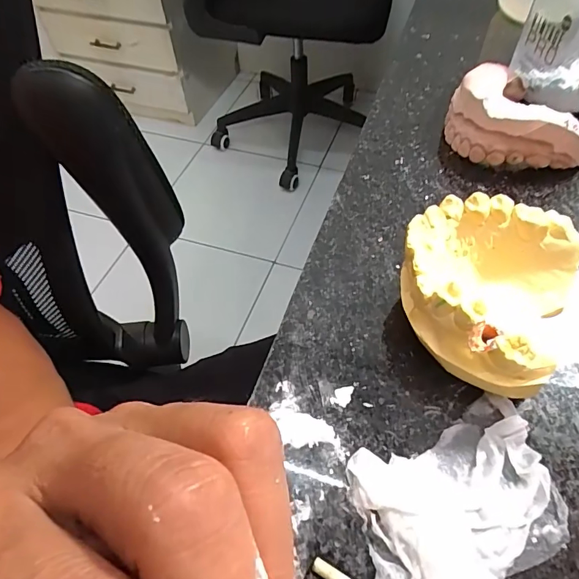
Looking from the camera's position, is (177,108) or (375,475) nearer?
(375,475)

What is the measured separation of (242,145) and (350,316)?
146.6 centimetres

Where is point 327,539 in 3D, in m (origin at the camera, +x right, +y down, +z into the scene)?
(0.010, 0.064, 0.112)

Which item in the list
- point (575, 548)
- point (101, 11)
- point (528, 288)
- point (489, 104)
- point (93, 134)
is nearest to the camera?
point (575, 548)

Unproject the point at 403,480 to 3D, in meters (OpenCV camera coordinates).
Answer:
(0.031, 0.051, 0.117)

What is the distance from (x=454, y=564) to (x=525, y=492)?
27 millimetres

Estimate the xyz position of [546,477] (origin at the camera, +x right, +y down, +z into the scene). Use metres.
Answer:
(0.067, 0.049, 0.113)

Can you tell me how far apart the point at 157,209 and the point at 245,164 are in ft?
3.85

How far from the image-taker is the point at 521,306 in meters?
0.14

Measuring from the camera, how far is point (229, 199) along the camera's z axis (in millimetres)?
1638

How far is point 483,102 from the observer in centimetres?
17.9

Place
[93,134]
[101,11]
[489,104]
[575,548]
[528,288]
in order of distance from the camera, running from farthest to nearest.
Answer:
[101,11]
[93,134]
[489,104]
[528,288]
[575,548]

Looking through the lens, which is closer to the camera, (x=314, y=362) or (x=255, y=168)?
(x=314, y=362)

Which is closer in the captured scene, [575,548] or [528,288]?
[575,548]

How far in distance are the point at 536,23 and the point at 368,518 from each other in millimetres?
217

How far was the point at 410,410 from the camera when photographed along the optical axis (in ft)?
0.43

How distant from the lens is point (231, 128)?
148.3 centimetres

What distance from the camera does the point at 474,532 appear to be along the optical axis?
0.362ft

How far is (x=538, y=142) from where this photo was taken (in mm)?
172

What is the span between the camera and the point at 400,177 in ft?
0.62

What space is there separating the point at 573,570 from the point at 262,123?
151.4cm

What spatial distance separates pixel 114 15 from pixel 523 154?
1.66 m

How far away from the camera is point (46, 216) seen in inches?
16.17
